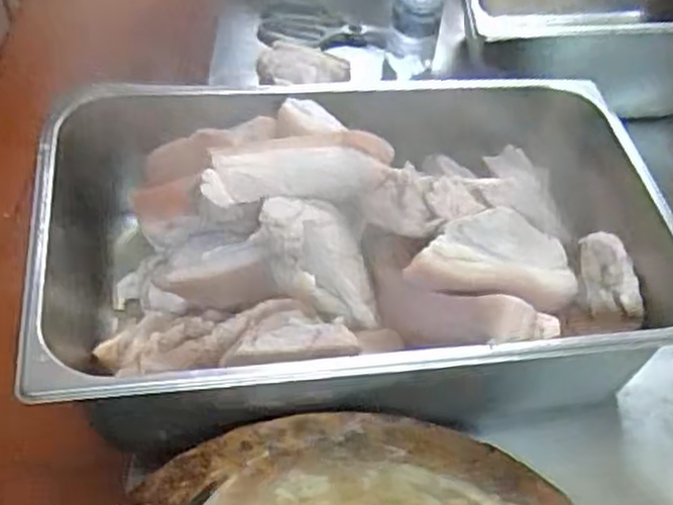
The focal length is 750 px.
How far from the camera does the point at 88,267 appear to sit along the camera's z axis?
69.6cm

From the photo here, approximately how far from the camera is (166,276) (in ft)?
2.155

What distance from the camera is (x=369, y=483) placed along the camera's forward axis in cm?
52.9

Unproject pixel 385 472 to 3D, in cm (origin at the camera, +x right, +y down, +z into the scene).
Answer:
(3.7, 16.1, 53.6)

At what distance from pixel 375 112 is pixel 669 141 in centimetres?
43.3

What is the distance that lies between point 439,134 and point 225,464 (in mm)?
388

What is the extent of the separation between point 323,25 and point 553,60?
33.0 centimetres

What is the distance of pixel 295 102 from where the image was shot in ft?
2.293

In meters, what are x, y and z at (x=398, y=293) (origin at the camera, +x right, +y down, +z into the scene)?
(0.050, 0.035, 0.608)

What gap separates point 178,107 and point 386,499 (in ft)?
1.299

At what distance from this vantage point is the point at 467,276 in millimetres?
564

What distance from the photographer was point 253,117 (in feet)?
2.282

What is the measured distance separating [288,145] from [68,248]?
0.229 m

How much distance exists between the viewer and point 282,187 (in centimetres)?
59.8

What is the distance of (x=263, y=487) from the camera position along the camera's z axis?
0.521m

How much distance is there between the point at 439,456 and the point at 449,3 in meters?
0.671

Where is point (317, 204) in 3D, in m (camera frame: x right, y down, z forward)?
(-0.015, -0.037, 0.618)

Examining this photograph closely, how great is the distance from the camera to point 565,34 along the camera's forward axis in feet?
2.773
